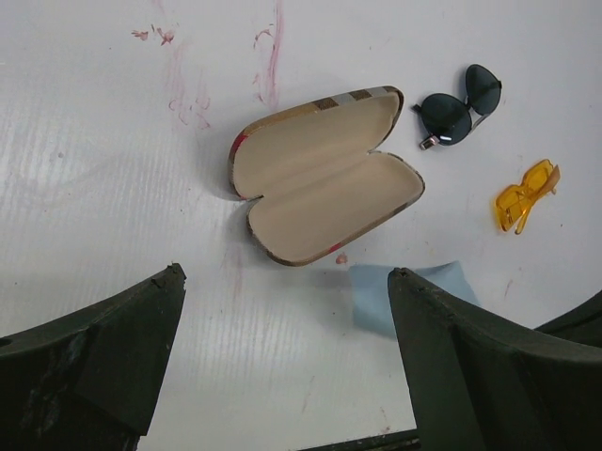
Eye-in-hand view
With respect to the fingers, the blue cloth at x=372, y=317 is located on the right.
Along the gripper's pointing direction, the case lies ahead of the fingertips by 145 mm.
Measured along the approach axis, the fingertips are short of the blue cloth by 73 mm.
